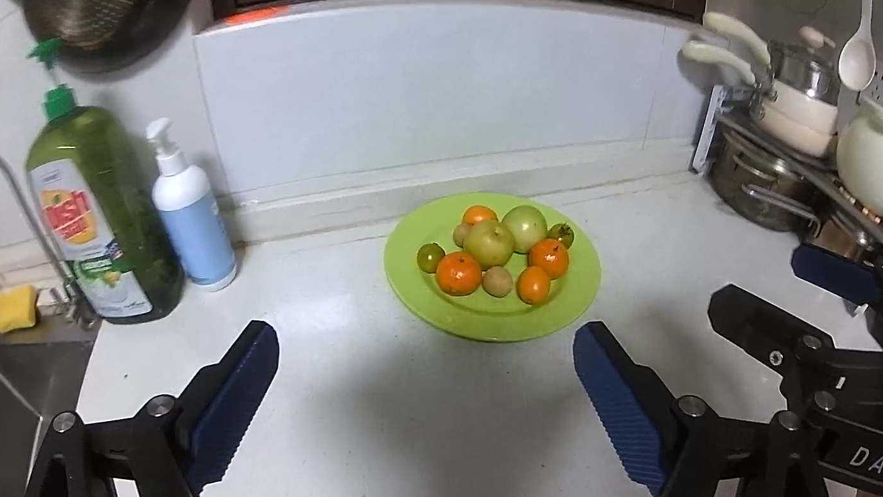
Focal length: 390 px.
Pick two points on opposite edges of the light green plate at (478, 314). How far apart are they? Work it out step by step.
True size: about 21.5 cm
Edge pixels: (384, 255), (599, 279)
Size in pixels = sqrt((599 - 384)^2 + (279 - 255)^2) = 216 px
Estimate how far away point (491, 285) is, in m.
0.353
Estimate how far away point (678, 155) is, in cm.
55.1
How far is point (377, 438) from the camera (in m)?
0.251
